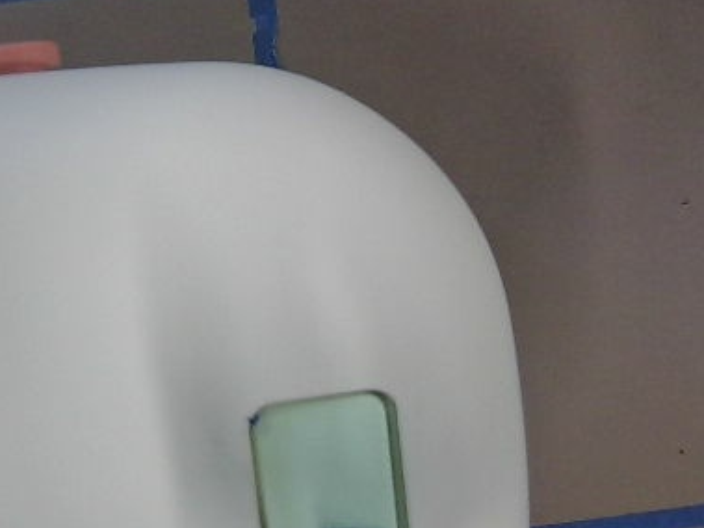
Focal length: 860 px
> Give the depth of the button at (325, 471) relative to the camera. [millimeters]
Approx. 149 millimeters.
> is point (480, 235) nearer to camera compared to point (623, 473)
Yes.
> is point (186, 316) more distant from the lens than point (500, 257)
No.
> Measure point (623, 473) to the button at (325, 471), straight line. [millimeters]
Approx. 240 millimeters.
> Would you say point (469, 79) sits under 800 millimeters away from the camera?
Yes.
